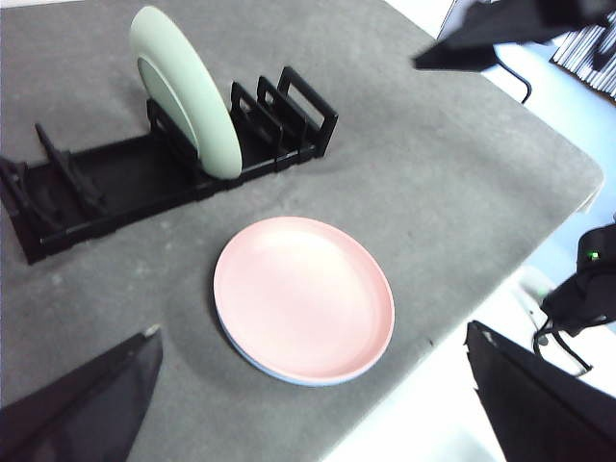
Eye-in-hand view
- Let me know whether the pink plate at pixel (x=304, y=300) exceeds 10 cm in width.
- Yep
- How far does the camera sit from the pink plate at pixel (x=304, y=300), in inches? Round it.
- 19 in
